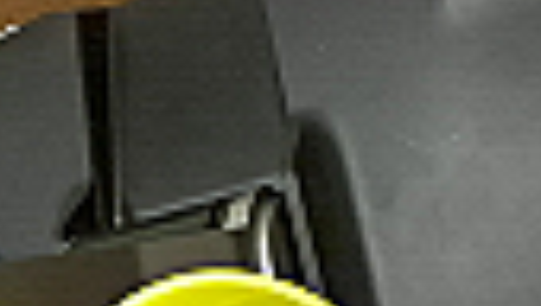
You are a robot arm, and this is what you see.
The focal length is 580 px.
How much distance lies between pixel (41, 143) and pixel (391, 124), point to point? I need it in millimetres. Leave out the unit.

338

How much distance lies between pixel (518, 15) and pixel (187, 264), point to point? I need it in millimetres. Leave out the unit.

292

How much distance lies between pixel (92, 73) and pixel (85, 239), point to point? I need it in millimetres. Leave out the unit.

203

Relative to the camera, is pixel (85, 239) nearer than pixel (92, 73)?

Yep

